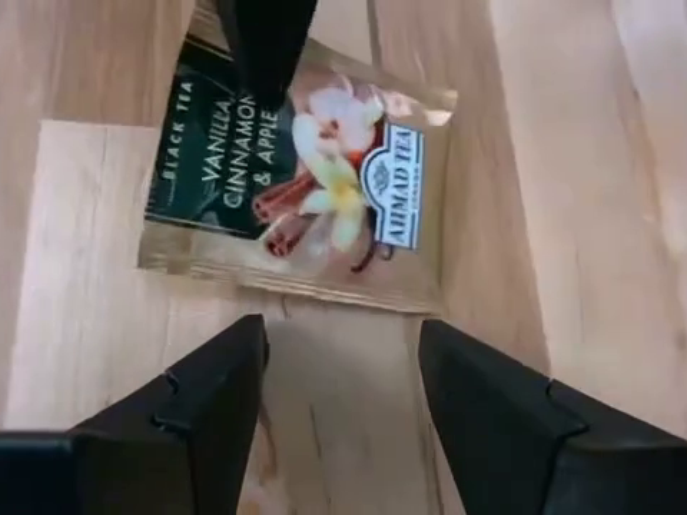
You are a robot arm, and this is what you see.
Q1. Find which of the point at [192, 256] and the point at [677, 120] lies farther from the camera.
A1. point at [677, 120]

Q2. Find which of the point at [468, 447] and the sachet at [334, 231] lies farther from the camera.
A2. sachet at [334, 231]

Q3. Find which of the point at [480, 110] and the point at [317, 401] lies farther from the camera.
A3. point at [480, 110]

